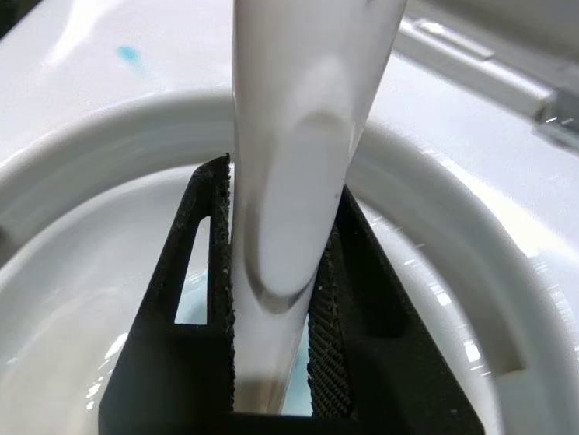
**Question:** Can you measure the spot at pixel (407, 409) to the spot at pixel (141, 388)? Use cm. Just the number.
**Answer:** 3.8

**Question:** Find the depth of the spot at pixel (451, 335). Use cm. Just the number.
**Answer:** 29.9

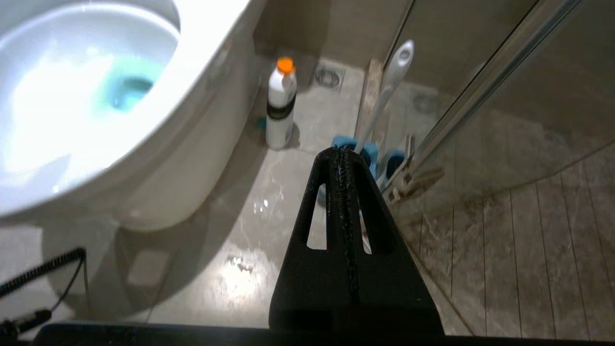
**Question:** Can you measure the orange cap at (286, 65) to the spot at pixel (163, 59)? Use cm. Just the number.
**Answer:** 22.5

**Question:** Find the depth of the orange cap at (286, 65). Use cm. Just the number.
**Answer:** 61.7

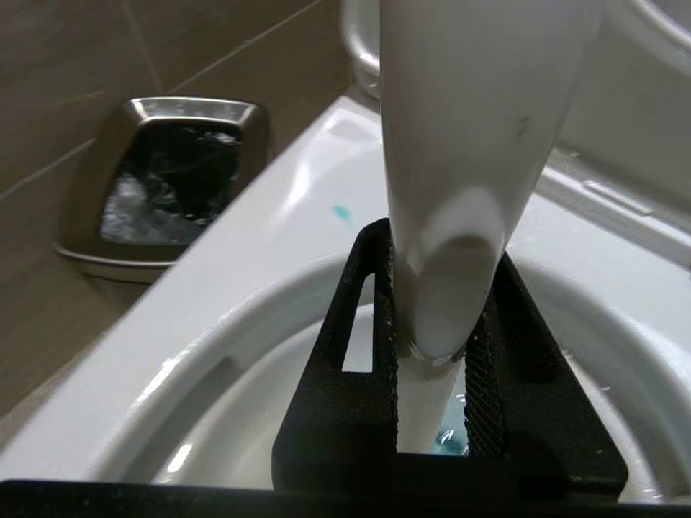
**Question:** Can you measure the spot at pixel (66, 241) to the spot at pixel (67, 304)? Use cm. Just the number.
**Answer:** 25.6

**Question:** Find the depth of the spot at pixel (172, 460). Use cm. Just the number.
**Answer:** 26.8

